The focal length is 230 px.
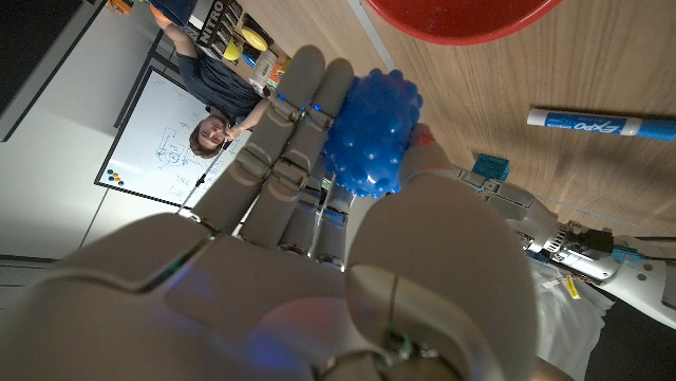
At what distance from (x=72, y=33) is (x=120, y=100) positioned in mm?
1505

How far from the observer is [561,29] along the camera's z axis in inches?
7.99

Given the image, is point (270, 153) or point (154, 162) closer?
point (270, 153)

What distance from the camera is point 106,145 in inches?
64.91

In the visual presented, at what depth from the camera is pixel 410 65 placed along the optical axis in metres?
0.344

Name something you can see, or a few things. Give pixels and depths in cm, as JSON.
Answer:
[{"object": "stress ball", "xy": [370, 131], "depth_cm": 10.6}]

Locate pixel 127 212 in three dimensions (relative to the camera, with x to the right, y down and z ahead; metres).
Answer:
(-1.624, 0.116, 1.844)

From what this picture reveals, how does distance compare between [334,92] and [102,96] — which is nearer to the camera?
[334,92]

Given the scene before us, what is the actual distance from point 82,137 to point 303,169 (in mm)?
2244

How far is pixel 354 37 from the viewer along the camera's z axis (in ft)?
1.155

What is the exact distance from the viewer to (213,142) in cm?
146.5

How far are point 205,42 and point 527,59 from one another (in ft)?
1.935

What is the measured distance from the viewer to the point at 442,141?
521 mm

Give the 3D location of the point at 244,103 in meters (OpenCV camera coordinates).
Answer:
(-0.548, -0.530, 1.444)

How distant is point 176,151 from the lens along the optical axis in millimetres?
1702

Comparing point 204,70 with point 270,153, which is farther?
point 204,70

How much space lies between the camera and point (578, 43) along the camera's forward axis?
0.207 m

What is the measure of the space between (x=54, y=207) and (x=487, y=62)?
2467mm
